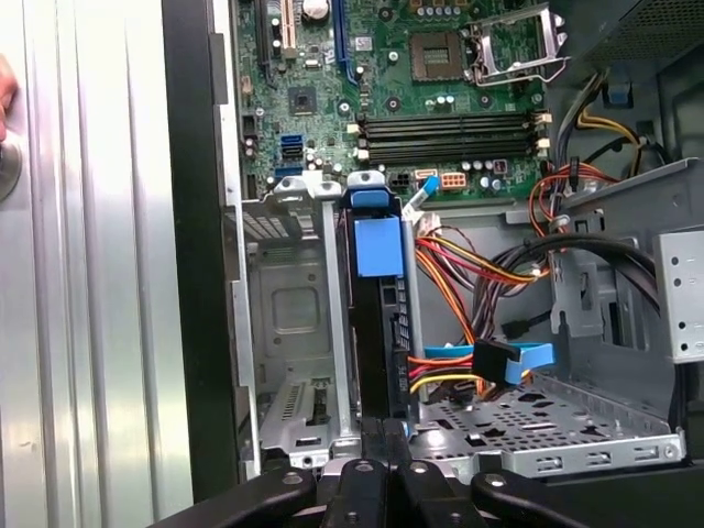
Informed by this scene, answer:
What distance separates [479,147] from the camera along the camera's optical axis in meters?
0.346

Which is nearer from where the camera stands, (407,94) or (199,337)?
(199,337)

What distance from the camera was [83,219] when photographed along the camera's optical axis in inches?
13.68

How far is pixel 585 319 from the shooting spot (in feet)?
1.006

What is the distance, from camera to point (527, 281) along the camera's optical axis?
294mm

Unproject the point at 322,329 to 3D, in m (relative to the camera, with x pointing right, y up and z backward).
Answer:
(-0.023, -0.048, -0.351)

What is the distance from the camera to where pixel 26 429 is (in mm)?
337

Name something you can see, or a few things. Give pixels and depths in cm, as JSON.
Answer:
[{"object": "disk", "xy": [380, 319], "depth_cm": 20.4}]

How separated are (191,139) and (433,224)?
210 mm

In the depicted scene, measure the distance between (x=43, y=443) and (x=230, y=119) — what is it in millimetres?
314

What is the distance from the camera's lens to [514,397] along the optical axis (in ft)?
1.039

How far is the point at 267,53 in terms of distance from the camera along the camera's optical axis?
1.116ft

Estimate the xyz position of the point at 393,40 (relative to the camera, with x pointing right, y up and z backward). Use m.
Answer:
(0.034, 0.187, -0.352)

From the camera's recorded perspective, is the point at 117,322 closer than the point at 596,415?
No

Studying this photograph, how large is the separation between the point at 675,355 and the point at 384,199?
154 mm

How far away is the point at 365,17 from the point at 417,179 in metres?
0.142

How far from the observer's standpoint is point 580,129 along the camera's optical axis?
1.100 ft
